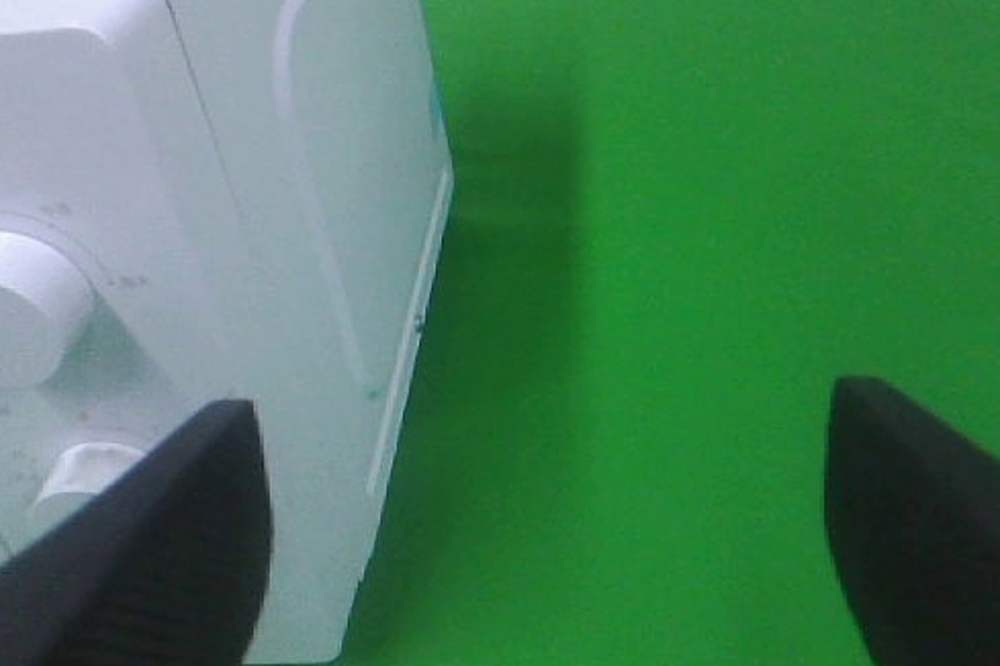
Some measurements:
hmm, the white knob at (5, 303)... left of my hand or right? left
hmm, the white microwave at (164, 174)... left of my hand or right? left
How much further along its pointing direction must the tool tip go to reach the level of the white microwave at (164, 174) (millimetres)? 126 mm
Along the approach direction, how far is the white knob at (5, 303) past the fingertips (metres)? 0.116 m
